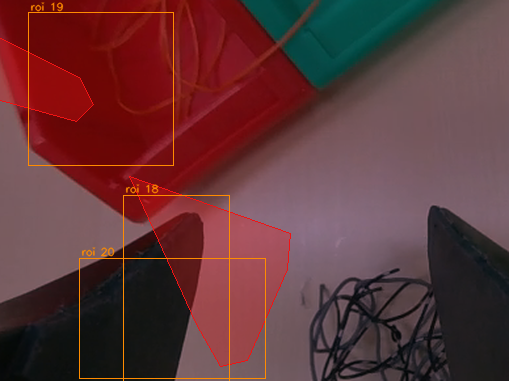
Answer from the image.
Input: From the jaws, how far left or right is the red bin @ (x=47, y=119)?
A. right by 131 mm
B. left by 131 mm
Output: B. left by 131 mm
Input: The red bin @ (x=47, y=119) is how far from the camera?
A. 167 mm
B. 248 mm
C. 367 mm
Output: B. 248 mm
